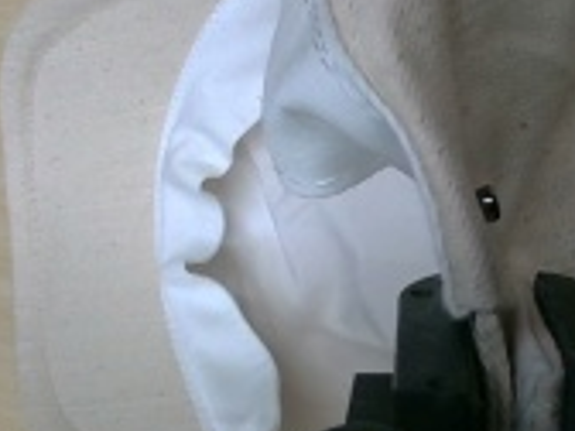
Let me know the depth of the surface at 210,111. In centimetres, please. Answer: 24.8 centimetres
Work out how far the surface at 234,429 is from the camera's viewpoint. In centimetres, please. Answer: 25.2 centimetres
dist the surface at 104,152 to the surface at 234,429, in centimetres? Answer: 10.6 centimetres
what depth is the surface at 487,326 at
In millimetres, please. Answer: 86 millimetres
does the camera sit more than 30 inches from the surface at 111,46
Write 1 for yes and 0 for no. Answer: 0
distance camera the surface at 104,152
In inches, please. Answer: 10.9 inches
